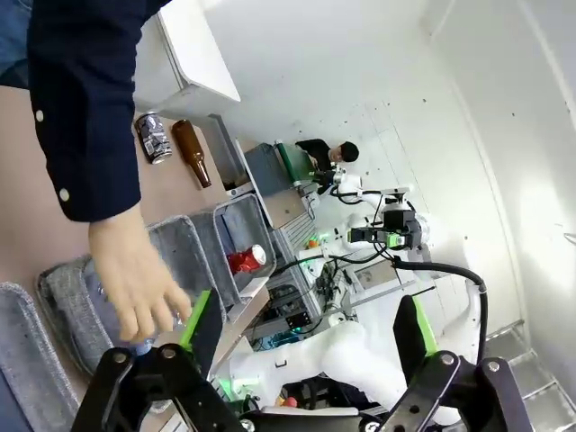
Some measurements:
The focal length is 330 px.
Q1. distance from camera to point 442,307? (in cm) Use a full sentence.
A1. The distance from the camera to point 442,307 is 241.1 cm.

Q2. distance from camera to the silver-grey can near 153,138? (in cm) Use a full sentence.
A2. The distance from the camera to the silver-grey can near 153,138 is 67.1 cm.

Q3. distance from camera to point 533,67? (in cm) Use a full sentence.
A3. The distance from the camera to point 533,67 is 136.4 cm.

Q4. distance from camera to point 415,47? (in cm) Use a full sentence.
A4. The distance from the camera to point 415,47 is 244.4 cm.

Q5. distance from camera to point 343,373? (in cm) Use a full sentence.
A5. The distance from the camera to point 343,373 is 73.0 cm.

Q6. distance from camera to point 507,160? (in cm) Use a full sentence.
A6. The distance from the camera to point 507,160 is 203.3 cm.

